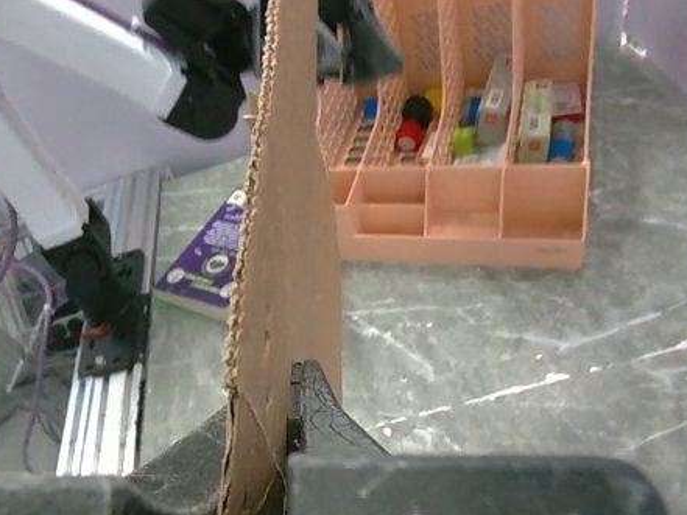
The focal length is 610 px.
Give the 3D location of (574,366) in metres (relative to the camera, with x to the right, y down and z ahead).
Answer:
(0.216, 0.103, 0.578)

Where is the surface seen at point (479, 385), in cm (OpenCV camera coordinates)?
(12.9, 12.3, 58.7)

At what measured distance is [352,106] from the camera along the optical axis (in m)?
0.886

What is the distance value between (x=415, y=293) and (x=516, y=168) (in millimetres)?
169

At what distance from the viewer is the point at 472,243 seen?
668 millimetres

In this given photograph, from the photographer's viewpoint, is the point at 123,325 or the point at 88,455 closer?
the point at 88,455

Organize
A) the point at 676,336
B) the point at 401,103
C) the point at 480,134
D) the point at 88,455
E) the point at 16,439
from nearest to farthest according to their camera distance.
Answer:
the point at 676,336, the point at 88,455, the point at 16,439, the point at 480,134, the point at 401,103

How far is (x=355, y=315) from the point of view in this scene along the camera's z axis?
0.682 m

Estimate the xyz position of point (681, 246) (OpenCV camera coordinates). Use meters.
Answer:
(0.348, -0.011, 0.645)

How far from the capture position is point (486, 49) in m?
0.825

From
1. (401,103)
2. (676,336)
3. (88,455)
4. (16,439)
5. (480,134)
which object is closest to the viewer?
(676,336)

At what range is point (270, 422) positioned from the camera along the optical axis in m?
0.093

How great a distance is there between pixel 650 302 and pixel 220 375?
449 mm

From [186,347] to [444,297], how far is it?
0.303m

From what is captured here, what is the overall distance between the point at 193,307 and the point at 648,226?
0.520 m

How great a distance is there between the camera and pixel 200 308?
72.6 centimetres

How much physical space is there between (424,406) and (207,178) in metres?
0.522

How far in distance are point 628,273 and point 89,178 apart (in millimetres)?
798

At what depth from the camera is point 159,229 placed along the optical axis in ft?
2.870

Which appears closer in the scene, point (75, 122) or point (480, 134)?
point (480, 134)

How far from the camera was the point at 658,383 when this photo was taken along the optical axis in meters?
0.549

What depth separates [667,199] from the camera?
27.30 inches

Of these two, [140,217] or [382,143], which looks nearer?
[382,143]
